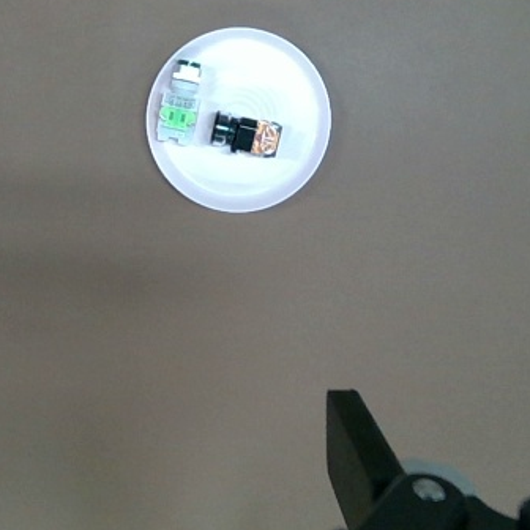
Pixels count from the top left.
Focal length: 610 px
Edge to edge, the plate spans 18 cm.
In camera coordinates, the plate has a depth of 62 cm.
